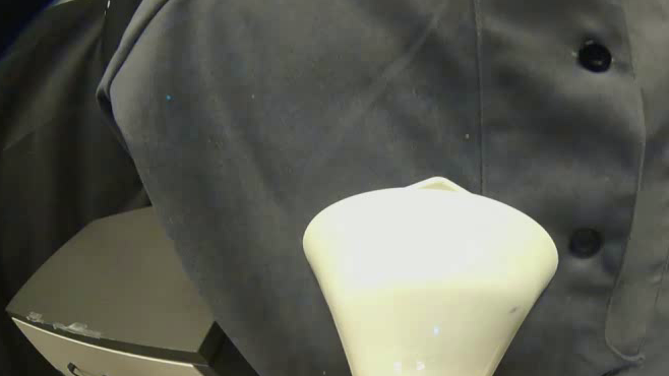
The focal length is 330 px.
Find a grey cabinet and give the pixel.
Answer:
(115, 330)

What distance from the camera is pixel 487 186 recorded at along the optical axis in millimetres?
134

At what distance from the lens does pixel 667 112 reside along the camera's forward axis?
0.09 metres

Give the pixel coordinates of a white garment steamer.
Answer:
(425,309)

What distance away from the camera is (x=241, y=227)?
0.554 feet

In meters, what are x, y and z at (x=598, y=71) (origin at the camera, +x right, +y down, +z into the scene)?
(0.100, -0.065, 0.099)

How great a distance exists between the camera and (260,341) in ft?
0.59

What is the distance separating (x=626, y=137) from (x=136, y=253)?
0.51m

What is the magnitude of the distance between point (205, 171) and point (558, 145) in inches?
6.36

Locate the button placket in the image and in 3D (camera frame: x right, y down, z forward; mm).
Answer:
[588, 146], at (101, -26, 109)

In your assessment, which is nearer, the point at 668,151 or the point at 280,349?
the point at 668,151

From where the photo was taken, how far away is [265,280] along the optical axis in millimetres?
176

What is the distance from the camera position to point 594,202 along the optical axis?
4.48 inches

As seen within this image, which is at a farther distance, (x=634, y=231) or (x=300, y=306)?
(x=300, y=306)

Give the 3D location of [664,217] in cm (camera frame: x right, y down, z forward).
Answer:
(15.1, 0.5, 9.9)

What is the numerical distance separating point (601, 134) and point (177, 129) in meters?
0.19

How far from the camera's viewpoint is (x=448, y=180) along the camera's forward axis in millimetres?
138

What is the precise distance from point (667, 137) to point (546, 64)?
67mm

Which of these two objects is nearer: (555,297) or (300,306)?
(555,297)

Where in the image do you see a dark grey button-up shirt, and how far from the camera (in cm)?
(368, 85), 13.6 cm

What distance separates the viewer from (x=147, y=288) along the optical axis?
0.29 meters
